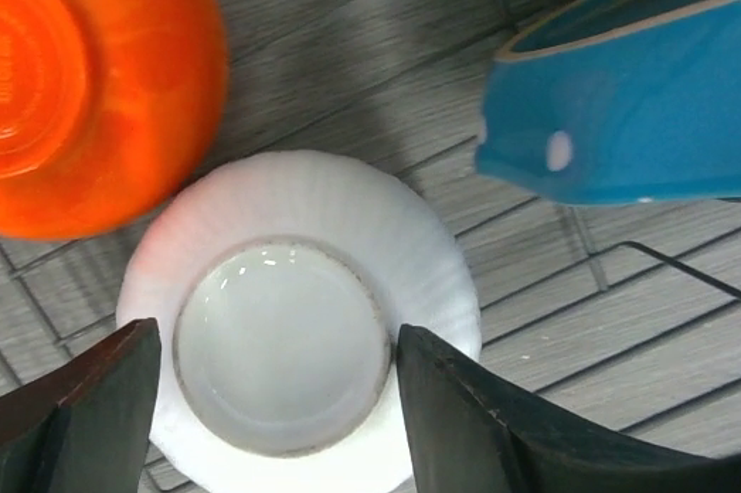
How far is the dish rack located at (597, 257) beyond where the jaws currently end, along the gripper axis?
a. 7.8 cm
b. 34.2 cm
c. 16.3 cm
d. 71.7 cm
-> a. 7.8 cm
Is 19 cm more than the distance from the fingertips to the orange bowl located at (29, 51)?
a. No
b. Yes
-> b. Yes
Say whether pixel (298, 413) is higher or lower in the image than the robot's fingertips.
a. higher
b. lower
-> b. lower
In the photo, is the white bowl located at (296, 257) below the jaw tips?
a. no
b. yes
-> a. no
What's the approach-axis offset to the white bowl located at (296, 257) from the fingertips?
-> 1.0 cm.
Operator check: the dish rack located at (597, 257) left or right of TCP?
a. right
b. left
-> a. right
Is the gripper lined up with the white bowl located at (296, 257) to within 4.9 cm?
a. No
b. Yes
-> b. Yes
